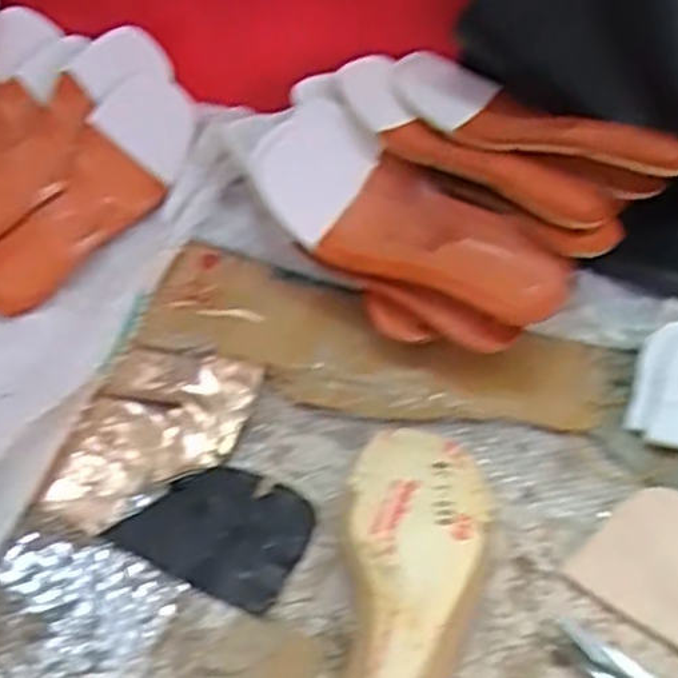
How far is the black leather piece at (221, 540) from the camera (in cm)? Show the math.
Edges: (116, 523), (273, 605)
True span ≈ 10.5 cm
Span in the image = √((273 - 116)² + (605 - 523)²) = 177 px
Focal length ≈ 850 px
Depth = focal length · true span / span in the image = 850 · 10.5 / 177 = 50.4 cm
